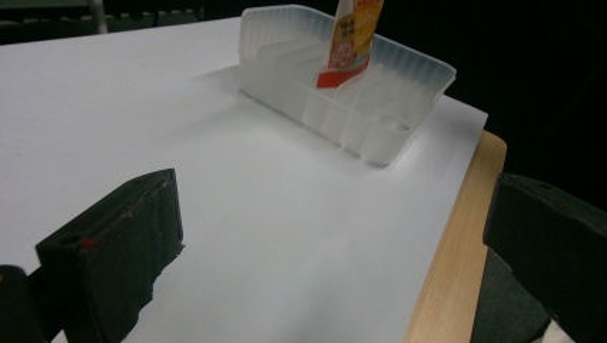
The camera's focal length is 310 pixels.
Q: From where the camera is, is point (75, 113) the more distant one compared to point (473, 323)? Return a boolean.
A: True
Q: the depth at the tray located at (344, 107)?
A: 314 millimetres, roughly.
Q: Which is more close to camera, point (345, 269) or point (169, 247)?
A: Point (169, 247).
